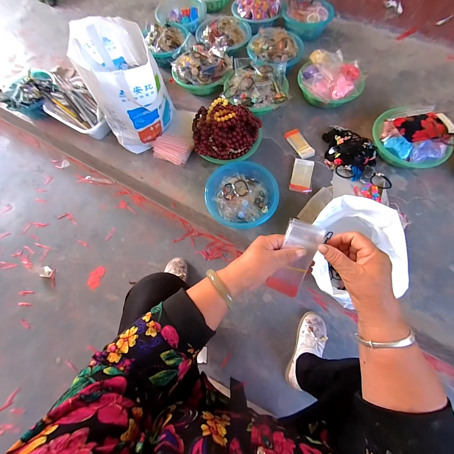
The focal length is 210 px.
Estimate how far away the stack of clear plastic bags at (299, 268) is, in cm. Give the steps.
Endpoints: (310, 223), (283, 294)
True size: about 12.1 cm
Size in pixels = sqrt((310 - 283)^2 + (294 - 223)^2) = 76 px
Distance = focal length * true size / size in pixels = 210 * 12.1 / 76 = 33.4 cm
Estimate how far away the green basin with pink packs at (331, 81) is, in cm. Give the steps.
Endpoints: (297, 78), (364, 78)
True size: about 25.9 cm
Size in pixels = 364 - 297 = 67 px
Distance = focal length * true size / size in pixels = 210 * 25.9 / 67 = 81.2 cm
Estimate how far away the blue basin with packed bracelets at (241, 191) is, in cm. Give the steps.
Endpoints: (203, 195), (279, 195)
True size: about 24.7 cm
Size in pixels = 279 - 203 = 76 px
Distance = focal length * true size / size in pixels = 210 * 24.7 / 76 = 68.2 cm
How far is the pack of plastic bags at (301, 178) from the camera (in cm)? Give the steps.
Endpoints: (305, 159), (299, 192)
True size: about 11.6 cm
Size in pixels = sqrt((305 - 299)^2 + (192 - 159)^2) = 34 px
Distance = focal length * true size / size in pixels = 210 * 11.6 / 34 = 71.6 cm
